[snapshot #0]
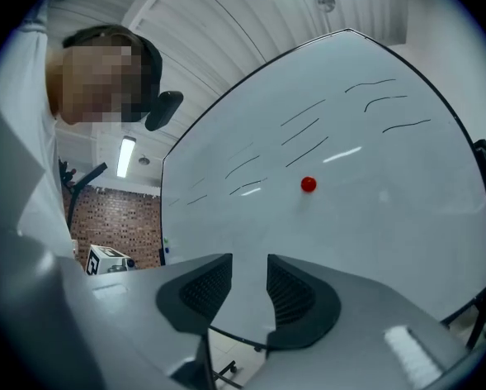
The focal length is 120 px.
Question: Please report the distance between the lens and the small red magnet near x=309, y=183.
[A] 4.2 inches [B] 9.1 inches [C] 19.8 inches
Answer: [B] 9.1 inches

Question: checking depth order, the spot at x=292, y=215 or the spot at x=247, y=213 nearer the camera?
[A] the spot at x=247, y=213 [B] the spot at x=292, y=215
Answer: [B] the spot at x=292, y=215

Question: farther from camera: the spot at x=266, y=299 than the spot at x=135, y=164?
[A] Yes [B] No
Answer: [B] No

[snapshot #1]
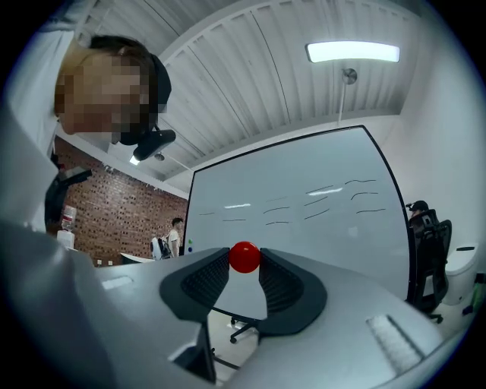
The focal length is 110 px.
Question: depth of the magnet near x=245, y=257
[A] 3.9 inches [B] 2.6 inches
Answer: [A] 3.9 inches

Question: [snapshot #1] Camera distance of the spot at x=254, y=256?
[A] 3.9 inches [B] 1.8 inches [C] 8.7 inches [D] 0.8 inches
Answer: [A] 3.9 inches

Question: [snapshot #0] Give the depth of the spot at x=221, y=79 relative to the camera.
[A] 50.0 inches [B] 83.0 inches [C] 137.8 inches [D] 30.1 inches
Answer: [A] 50.0 inches

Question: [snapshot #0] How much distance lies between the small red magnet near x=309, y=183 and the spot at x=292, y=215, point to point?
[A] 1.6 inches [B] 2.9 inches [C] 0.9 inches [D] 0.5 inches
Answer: [B] 2.9 inches

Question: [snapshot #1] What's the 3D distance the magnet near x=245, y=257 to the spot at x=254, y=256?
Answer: 0.3 inches

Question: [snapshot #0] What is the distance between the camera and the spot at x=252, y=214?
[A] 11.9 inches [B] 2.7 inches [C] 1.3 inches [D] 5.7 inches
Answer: [A] 11.9 inches

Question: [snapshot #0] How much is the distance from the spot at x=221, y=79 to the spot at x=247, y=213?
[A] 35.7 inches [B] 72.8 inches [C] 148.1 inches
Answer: [B] 72.8 inches

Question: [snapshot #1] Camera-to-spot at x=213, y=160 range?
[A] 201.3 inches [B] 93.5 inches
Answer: [B] 93.5 inches

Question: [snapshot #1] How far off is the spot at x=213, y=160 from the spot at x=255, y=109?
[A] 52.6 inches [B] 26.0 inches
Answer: [A] 52.6 inches

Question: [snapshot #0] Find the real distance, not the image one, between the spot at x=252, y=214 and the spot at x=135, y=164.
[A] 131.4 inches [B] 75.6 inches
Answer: [A] 131.4 inches

